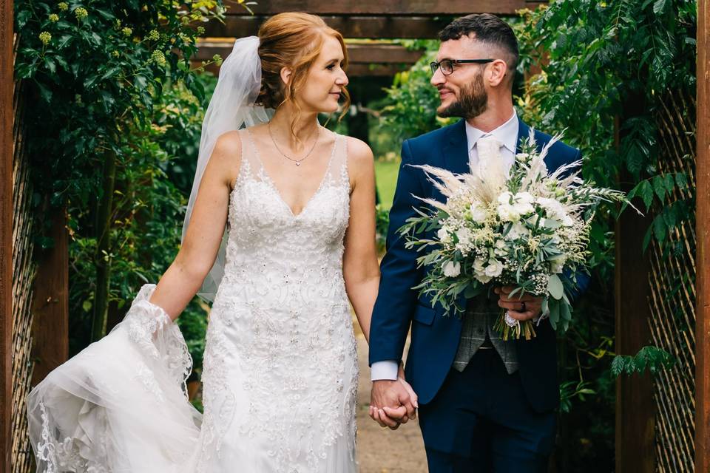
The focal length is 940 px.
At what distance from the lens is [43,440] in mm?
3340

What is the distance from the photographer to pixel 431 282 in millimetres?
3074

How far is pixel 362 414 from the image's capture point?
7820 mm

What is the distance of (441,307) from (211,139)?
3.96ft

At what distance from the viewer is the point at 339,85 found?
3.53 m

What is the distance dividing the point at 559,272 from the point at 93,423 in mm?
1764

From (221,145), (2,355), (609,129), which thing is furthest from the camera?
(609,129)

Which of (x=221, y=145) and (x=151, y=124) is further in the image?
(x=151, y=124)

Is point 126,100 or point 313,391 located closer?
point 313,391

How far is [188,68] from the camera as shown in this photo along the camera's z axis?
4.42 meters

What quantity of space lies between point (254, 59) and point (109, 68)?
682 mm

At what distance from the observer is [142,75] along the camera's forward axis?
3.99m

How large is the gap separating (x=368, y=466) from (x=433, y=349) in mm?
3324

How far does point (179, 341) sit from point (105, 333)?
2219 mm

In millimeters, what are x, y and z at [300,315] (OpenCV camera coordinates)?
(-200, 290, 3451)

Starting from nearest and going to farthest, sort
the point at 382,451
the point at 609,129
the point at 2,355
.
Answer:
the point at 2,355 → the point at 609,129 → the point at 382,451

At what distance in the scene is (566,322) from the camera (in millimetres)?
2932

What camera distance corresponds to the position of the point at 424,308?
3258 mm

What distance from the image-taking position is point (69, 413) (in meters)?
3.38

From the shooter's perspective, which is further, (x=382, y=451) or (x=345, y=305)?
(x=382, y=451)

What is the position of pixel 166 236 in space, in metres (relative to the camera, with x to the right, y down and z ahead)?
(-1.18, 0.00, 5.86)

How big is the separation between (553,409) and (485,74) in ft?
3.89

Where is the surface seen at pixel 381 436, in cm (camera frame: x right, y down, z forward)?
(20, 153, 714)
